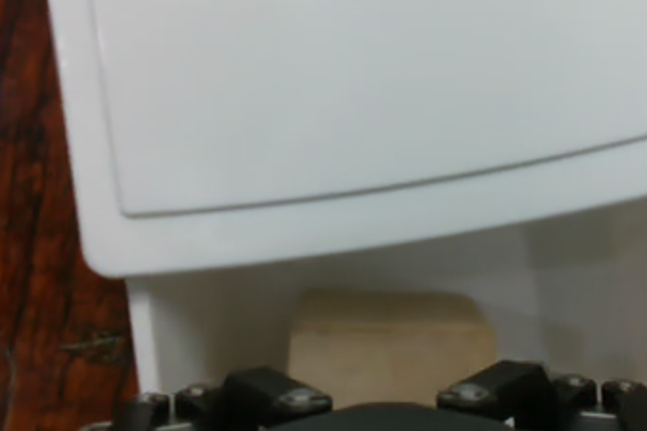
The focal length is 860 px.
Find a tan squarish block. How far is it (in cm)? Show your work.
Location: (387, 345)
Edges: (290, 349), (494, 349)
Apparent span = 494 - 290 = 204 px
Actual span ≈ 5.7 cm
Depth = focal length · actual span / apparent span = 860 · 5.7 / 204 = 24.0 cm
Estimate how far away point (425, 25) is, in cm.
20.9
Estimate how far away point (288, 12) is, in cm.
20.8
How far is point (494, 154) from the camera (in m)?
0.207
